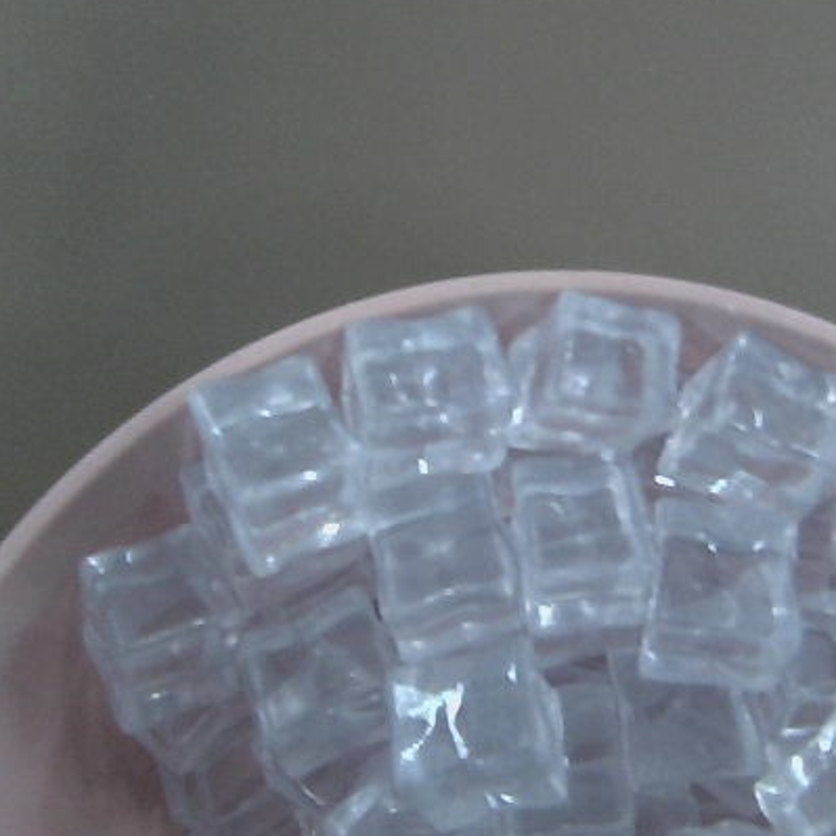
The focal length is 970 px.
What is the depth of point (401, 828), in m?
0.163
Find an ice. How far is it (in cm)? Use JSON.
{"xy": [596, 363], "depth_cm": 15.7}
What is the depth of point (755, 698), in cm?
16.1
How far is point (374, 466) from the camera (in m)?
0.157
